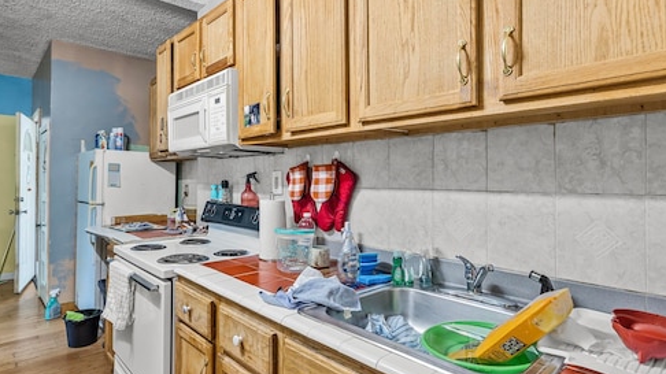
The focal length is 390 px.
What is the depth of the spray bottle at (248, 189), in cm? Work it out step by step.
Endpoints: (250, 172), (250, 207)
Physical span ≈ 20.6 cm
Span in pixels = 207 − 172 = 35 px
Depth = focal length × physical span ÷ span in pixels = 390 × 20.6 ÷ 35 = 229.5 cm
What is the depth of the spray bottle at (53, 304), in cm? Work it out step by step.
Endpoints: (52, 289), (52, 319)
Physical span ≈ 26.5 cm
Span in pixels = 319 − 289 = 30 px
Depth = focal length × physical span ÷ span in pixels = 390 × 26.5 ÷ 30 = 344.5 cm
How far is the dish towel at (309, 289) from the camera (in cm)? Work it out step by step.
Endpoints: (259, 292), (357, 294)
Physical span ≈ 29.6 cm
Span in pixels = √((357 − 259)² + (294 − 292)²) = 98 px
Depth = focal length × physical span ÷ span in pixels = 390 × 29.6 ÷ 98 = 117.8 cm
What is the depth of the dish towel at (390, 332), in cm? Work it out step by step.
Endpoints: (366, 317), (421, 337)
Physical span ≈ 17.3 cm
Span in pixels = √((421 − 366)² + (337 − 317)²) = 59 px
Depth = focal length × physical span ÷ span in pixels = 390 × 17.3 ÷ 59 = 114.4 cm
